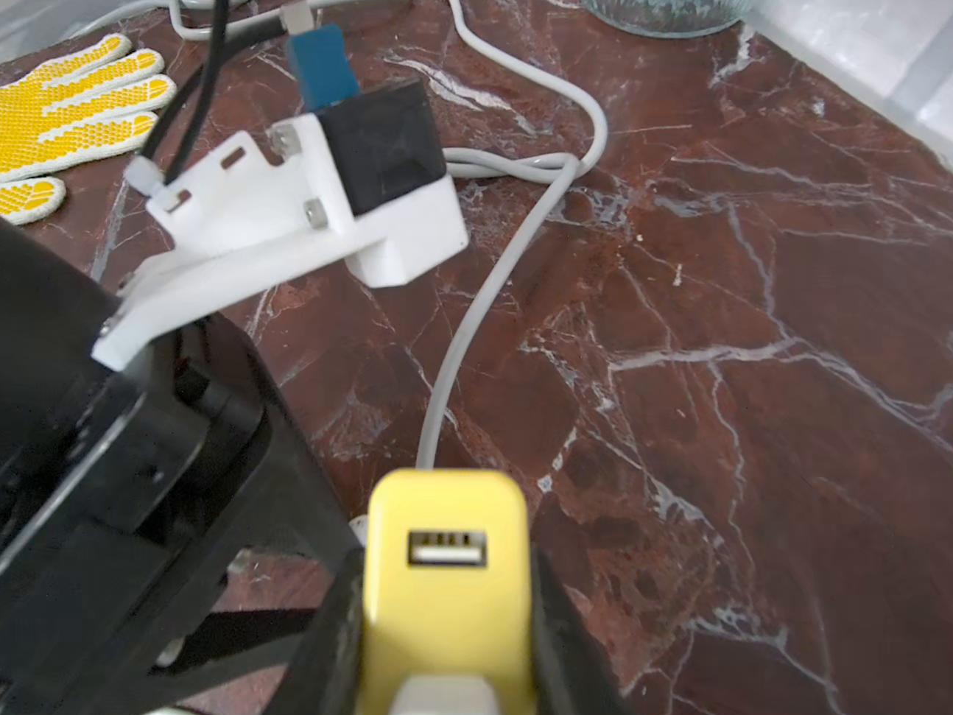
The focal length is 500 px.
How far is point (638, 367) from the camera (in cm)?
21.4
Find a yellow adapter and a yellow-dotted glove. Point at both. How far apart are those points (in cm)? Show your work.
Yellow adapter: pixel (446, 535), depth: about 7.8 cm
Yellow-dotted glove: pixel (73, 115), depth: about 33.2 cm
Offset in the image plane: about 28.6 cm
Depth offset = 33.2 - 7.8 = 25.4 cm
Total distance = sqrt(offset in the image plane^2 + depth offset^2) = sqrt(28.6^2 + 25.4^2) = 38.3 cm
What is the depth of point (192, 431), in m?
0.088
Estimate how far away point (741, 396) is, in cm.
20.4
